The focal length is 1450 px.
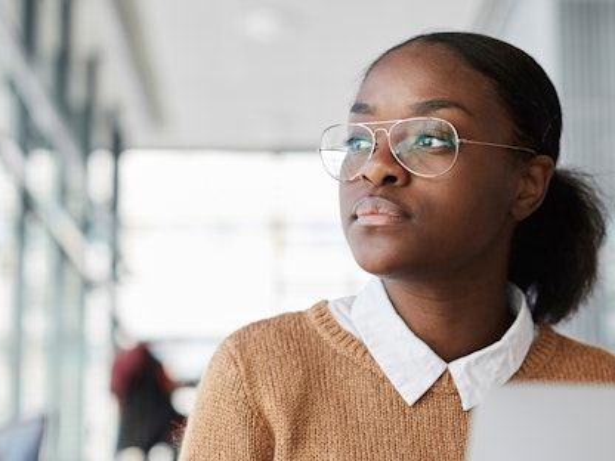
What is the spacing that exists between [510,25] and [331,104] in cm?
287

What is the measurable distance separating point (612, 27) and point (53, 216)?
358 cm

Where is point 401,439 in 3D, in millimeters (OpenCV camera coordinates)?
(82, 182, 1264)

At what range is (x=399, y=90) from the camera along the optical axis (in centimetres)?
130

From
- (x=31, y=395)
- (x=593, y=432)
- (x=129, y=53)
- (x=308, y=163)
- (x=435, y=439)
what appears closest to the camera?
(x=593, y=432)

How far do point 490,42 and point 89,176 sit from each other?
9902 mm

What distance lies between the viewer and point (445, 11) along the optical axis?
928 cm

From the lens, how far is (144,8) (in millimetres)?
9430

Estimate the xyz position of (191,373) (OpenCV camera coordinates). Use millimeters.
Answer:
(-1094, 1346, 13754)

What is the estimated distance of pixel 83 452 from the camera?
1149 cm

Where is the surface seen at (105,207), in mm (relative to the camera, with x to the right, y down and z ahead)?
(-1673, -190, 12116)

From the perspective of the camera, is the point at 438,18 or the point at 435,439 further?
the point at 438,18

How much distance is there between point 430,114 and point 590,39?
727cm

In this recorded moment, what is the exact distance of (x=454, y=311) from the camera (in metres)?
1.35

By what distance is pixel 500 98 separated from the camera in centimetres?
132

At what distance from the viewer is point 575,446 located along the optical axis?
74 centimetres

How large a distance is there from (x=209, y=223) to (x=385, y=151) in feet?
40.6

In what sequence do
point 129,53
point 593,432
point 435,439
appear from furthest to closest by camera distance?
point 129,53 > point 435,439 > point 593,432

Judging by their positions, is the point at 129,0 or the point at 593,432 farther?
the point at 129,0

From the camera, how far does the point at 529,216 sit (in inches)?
58.9

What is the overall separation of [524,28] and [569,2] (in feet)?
1.65

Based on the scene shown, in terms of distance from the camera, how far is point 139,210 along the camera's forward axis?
1340 cm

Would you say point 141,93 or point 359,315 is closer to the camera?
point 359,315
